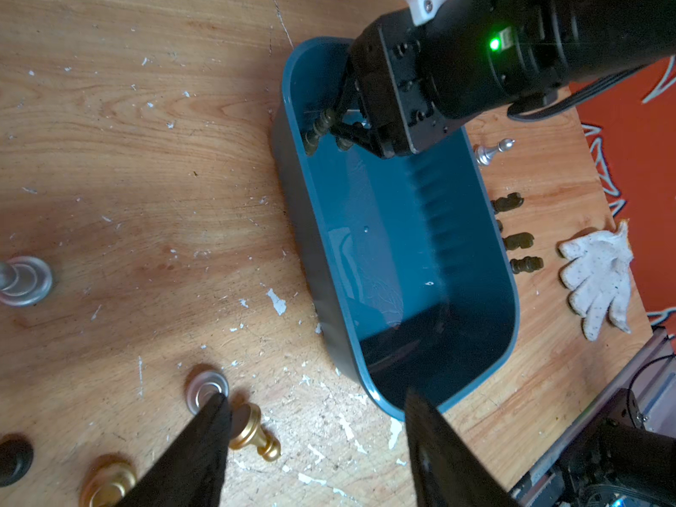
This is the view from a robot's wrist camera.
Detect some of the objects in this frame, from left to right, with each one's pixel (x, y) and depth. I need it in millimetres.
1. silver chess piece: [207, 383], 176 mm
2. gold chess piece: [247, 429], 169 mm
3. blue plastic bin: [409, 276], 272 mm
4. white glove: [597, 274], 427 mm

